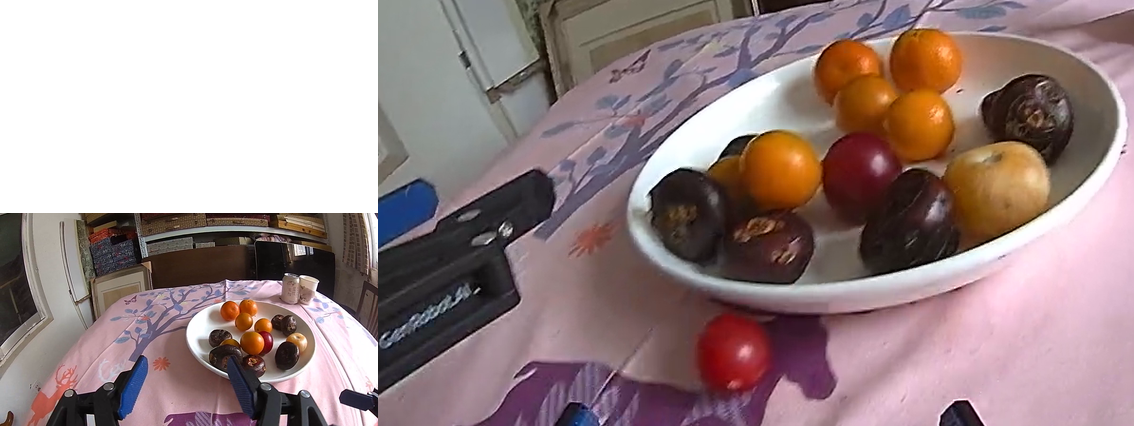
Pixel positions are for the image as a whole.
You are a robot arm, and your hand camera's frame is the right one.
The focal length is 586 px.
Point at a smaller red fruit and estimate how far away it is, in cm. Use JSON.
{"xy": [733, 352], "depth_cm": 20.7}
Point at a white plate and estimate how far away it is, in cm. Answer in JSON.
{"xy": [1082, 70], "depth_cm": 26.6}
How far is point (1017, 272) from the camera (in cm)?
21.8
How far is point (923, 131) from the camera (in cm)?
27.3
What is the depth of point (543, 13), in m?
1.42
